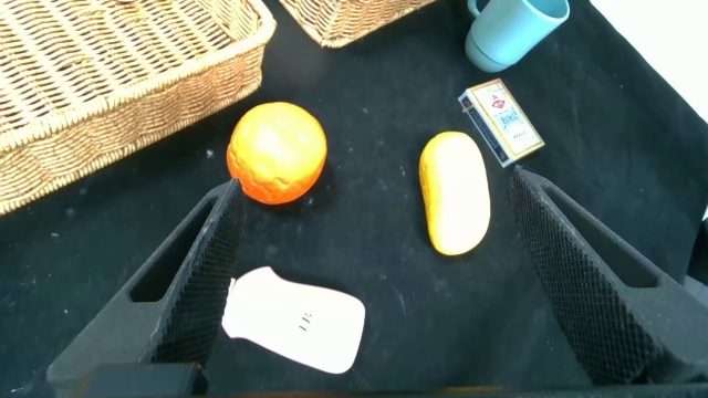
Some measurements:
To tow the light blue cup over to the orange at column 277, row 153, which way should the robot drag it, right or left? Left
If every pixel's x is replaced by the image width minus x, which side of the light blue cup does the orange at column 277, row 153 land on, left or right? Right
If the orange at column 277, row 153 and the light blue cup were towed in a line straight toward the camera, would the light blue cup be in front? No
